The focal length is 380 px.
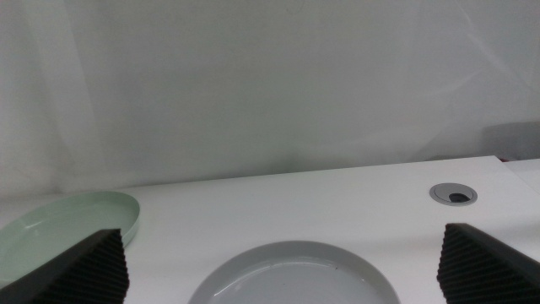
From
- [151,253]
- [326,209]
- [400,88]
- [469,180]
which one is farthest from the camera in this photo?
[400,88]

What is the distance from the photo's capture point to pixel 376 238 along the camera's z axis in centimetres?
42.9

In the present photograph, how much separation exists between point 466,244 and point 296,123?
50.0cm

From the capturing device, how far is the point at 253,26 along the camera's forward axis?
1.757 feet

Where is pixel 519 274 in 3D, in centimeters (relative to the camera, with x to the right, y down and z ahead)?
(5.7, 2.7, 8.5)

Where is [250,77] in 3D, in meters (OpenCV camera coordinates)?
(-0.021, -0.114, 0.564)

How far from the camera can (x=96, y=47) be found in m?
0.535

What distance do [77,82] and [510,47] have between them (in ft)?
2.116

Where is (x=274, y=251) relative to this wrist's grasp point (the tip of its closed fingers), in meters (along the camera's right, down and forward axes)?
(0.003, 0.070, 0.281)

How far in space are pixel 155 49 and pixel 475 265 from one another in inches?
20.44

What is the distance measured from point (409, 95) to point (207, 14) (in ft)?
1.070

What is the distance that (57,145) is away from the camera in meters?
0.596

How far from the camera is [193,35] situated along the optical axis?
53.7 centimetres

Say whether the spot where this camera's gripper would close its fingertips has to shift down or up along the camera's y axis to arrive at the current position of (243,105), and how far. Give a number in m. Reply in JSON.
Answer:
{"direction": "up", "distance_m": 0.105}

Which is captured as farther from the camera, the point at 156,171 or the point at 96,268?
the point at 156,171

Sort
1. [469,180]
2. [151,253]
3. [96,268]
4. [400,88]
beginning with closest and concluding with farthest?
[96,268], [151,253], [469,180], [400,88]

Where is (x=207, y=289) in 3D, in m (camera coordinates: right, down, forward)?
(-0.054, 0.128, 0.361)

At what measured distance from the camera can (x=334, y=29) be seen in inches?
21.37

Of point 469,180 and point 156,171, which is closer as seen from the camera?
point 469,180

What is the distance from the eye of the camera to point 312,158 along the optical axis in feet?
2.049

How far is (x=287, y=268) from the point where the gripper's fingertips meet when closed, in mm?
284

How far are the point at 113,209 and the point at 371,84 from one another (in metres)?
0.426

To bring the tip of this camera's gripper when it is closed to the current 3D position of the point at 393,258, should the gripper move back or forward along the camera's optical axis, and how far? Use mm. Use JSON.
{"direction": "forward", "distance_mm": 275}

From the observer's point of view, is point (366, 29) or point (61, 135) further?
point (61, 135)

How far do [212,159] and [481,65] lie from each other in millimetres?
440

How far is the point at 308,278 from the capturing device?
0.374 m

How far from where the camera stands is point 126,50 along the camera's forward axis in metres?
0.539
